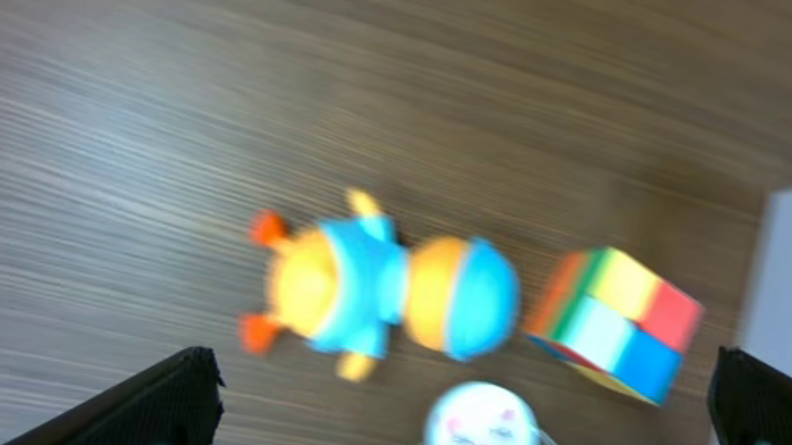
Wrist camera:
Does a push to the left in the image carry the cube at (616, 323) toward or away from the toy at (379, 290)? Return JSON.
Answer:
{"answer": "toward"}
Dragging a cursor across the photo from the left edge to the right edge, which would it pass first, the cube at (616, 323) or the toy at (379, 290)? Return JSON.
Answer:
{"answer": "the toy"}
